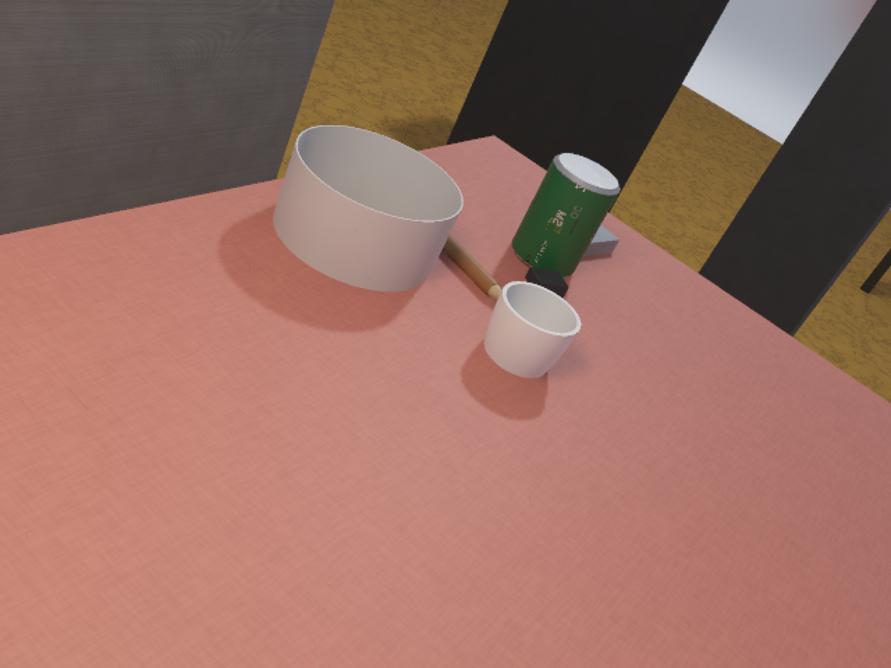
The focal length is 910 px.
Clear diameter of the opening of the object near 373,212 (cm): 15.4 cm
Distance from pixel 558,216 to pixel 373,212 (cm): 23.6 cm
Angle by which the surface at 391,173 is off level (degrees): 89°
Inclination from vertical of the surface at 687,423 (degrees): 90°
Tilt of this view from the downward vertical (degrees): 58°
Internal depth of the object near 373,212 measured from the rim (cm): 7.3 cm
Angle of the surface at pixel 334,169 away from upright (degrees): 1°
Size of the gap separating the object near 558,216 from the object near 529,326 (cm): 12.8 cm
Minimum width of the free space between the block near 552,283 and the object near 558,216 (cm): 0.6 cm
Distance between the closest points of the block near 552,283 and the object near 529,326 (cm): 8.7 cm
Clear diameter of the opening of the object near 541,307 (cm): 6.6 cm
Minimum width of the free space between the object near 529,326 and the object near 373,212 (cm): 7.2 cm
